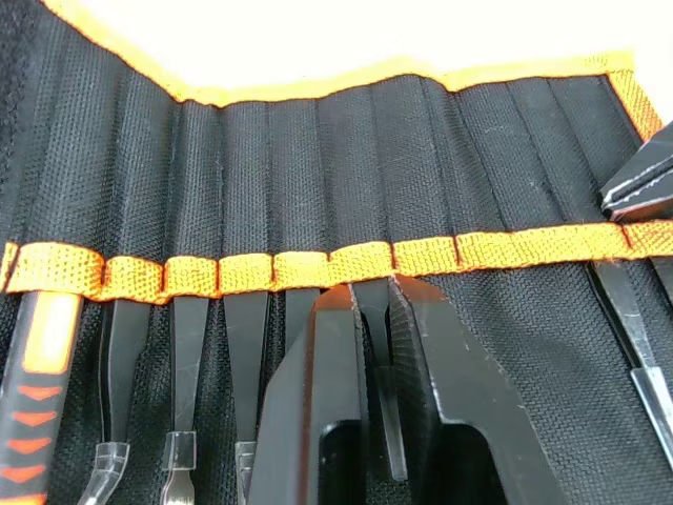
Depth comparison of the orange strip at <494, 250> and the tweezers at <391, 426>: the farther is the orange strip.
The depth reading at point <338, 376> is 64 mm.
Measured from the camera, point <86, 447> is 86 mm away.
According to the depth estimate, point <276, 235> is 110 mm from the camera.
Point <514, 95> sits 136 mm from the camera.
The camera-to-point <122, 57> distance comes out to 123 mm.
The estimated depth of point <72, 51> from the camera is 111 mm.
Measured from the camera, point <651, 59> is 138 mm away.
